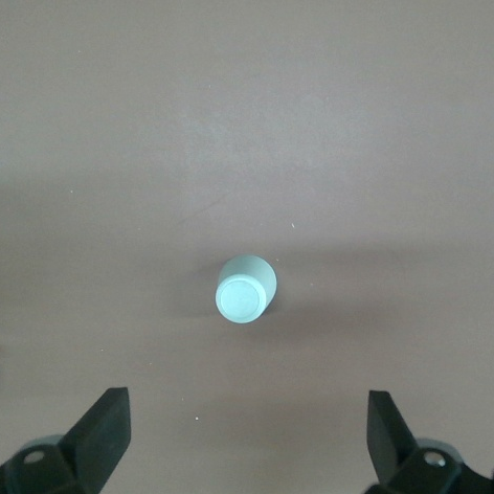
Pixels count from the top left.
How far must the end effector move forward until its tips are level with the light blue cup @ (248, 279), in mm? Roughly 280 millimeters.
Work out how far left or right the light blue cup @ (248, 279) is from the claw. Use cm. Approximately 2.1 centimeters to the left.
